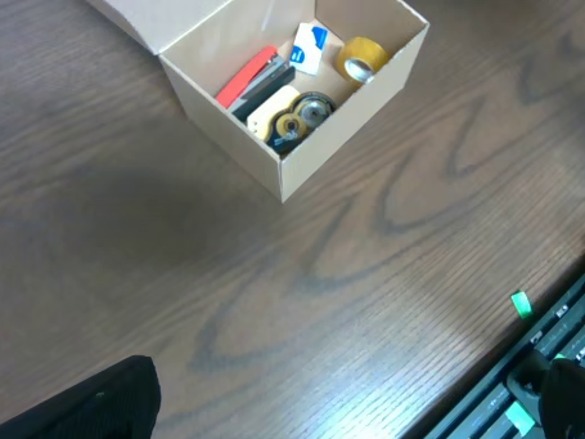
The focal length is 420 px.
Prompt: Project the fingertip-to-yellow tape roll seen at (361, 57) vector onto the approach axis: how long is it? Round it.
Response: Around 37 cm to go.

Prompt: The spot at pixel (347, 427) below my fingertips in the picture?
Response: Yes.

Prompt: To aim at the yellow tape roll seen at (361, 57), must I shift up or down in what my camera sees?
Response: Go up.

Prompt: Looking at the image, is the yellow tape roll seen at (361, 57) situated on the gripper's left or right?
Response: That's right.

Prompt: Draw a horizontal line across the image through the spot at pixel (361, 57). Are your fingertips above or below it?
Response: The fingertips appear below the spot at pixel (361, 57) in the image.

